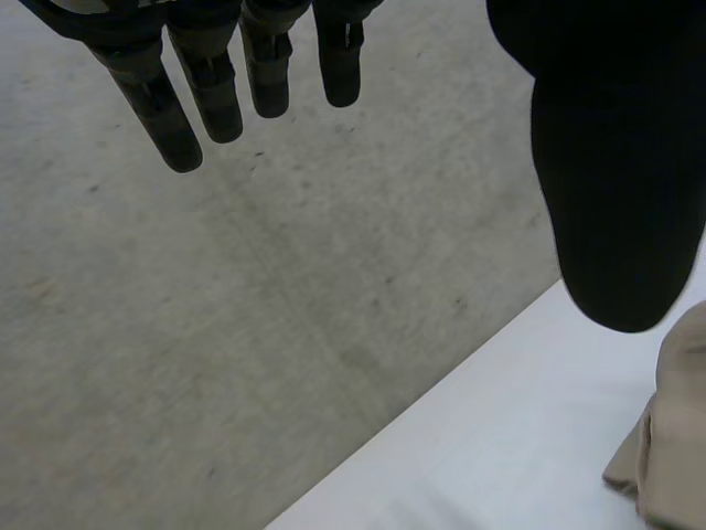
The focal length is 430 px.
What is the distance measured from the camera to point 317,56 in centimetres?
66.5

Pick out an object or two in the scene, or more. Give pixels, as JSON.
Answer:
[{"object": "tan garment", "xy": [680, 443]}]

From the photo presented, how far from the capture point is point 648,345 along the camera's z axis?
41.0cm

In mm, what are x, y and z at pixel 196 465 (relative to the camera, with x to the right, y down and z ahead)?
(-201, 252, 551)

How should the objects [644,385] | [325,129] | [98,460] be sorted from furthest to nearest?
[325,129]
[98,460]
[644,385]

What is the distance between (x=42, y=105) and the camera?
1.819 feet

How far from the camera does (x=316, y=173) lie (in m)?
0.64

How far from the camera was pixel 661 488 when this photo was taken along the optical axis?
9.43 inches

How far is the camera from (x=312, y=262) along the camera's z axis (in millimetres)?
625

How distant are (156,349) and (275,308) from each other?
160 mm

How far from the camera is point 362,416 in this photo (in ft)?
2.02

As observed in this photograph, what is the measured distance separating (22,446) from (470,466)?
0.51m

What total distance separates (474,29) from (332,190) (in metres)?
0.40

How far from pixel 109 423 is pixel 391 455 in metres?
0.35

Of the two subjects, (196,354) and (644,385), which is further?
(196,354)

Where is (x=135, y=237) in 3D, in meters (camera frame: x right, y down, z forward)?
(-0.287, -0.040, 0.565)

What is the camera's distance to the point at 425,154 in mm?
696

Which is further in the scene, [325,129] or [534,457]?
[325,129]
